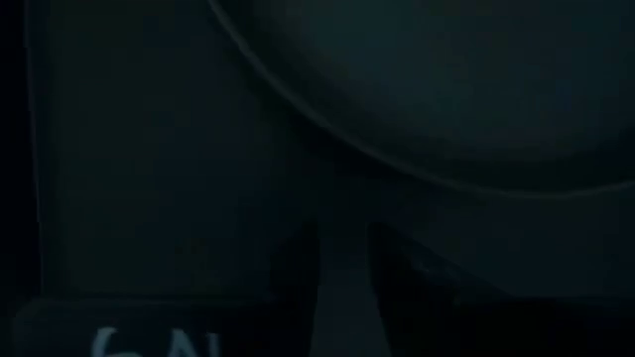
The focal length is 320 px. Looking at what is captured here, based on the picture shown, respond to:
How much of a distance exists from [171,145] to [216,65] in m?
0.037

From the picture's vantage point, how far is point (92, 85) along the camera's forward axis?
0.125 meters

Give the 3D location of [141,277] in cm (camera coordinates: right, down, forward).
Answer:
(-7.3, 3.9, 13.0)

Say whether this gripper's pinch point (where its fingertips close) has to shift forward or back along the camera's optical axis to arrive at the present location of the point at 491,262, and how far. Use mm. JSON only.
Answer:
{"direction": "forward", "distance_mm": 28}

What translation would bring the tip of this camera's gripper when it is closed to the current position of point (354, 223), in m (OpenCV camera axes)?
(0.004, -0.002, 0.025)

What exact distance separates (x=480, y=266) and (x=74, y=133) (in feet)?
0.578

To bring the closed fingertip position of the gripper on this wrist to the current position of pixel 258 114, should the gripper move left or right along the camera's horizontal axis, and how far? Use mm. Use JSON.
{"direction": "left", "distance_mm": 35}

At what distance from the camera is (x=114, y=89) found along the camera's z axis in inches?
4.95

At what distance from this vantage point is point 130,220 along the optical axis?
0.423 ft

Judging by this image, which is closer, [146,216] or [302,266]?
[302,266]

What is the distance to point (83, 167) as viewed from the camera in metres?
0.127

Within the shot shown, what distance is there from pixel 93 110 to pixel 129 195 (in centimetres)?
3.6

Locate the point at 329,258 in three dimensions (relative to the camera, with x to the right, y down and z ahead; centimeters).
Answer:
(0.4, 3.2, 13.4)

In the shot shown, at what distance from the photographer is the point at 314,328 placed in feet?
0.437

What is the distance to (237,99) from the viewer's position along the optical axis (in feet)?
0.424

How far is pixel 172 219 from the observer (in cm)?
13.0

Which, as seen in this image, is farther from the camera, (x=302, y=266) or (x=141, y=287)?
(x=141, y=287)

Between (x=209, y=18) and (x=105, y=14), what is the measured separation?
0.131ft

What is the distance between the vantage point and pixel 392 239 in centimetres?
8.8

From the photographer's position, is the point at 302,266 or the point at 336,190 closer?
the point at 302,266

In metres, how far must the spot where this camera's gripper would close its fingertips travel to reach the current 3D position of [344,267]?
0.030

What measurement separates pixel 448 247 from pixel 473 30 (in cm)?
9.0

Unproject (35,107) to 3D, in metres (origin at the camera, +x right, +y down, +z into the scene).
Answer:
(-0.112, -0.029, 0.125)

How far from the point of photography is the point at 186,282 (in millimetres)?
131

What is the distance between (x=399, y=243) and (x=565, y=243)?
0.336ft
